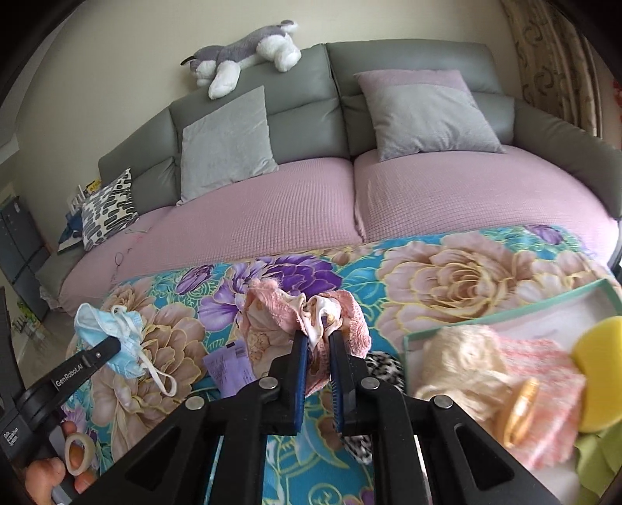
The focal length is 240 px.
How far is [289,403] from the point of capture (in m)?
0.070

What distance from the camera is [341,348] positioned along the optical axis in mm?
99

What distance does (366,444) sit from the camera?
0.402ft

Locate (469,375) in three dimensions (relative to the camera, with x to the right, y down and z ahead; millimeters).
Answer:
(97, 64, 118)

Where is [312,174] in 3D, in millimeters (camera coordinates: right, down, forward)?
(-8, -278, 624)

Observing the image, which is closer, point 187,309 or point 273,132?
point 187,309

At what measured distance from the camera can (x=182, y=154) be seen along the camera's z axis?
0.755 m

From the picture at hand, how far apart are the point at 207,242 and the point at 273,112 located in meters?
0.635

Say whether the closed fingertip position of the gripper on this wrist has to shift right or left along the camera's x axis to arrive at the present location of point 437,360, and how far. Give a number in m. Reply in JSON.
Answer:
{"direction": "right", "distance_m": 0.084}

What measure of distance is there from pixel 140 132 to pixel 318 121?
3.262ft

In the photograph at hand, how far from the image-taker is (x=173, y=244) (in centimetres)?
52.0

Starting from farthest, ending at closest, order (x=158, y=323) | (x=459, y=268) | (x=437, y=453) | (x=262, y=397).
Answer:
1. (x=158, y=323)
2. (x=459, y=268)
3. (x=262, y=397)
4. (x=437, y=453)

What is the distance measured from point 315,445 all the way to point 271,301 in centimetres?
13.4

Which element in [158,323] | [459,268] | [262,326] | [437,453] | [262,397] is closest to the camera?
[437,453]

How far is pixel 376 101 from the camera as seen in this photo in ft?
1.881

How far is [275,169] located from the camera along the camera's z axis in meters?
0.699

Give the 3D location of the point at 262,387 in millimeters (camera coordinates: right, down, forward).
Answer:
(-18, 38, 73)

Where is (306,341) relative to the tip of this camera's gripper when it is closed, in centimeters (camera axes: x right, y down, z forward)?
(-0.5, -0.5, -2.0)

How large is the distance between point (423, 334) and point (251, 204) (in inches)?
18.93

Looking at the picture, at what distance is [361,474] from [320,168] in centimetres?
71.7

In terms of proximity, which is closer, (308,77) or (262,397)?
(262,397)

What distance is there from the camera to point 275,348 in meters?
0.123

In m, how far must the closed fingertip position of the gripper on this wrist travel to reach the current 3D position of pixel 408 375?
0.085

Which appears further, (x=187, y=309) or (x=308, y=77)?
(x=308, y=77)

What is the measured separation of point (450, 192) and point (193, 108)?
106.3 cm

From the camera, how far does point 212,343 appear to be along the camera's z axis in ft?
0.869

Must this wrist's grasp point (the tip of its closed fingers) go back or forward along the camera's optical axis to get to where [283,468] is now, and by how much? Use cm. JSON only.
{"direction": "forward", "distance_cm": 2.0}
